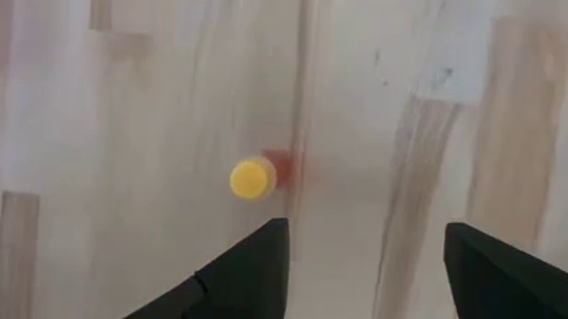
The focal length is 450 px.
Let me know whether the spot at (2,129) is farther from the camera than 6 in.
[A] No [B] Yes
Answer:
[B]
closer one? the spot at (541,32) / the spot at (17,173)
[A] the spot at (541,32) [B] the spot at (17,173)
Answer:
[A]
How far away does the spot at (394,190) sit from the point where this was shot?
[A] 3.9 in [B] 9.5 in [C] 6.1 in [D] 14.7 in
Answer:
[B]
